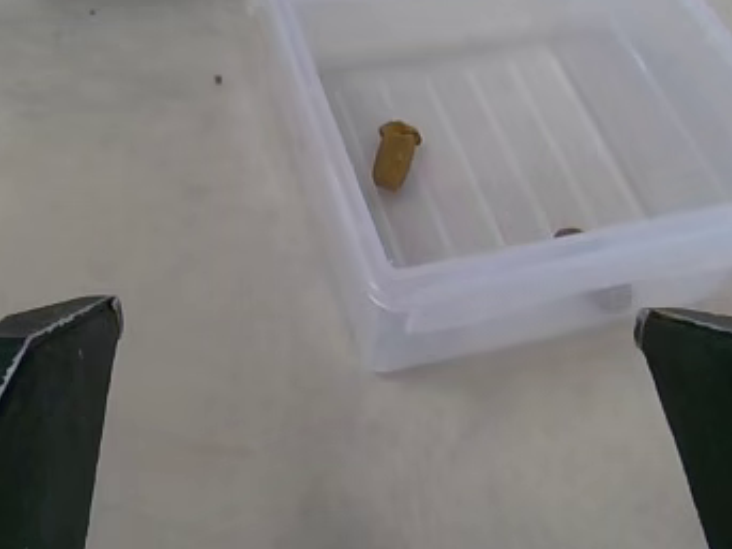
Question: Work out which of the spot at pixel (607, 146) and the spot at pixel (48, 513) is closer to the camera.
Answer: spot at pixel (48, 513)

Question: the depth at the spot at pixel (568, 60) (m)?
Answer: 0.251

Question: Which is closer: the spot at pixel (366, 75), the spot at pixel (231, 334)?
Answer: spot at pixel (231, 334)

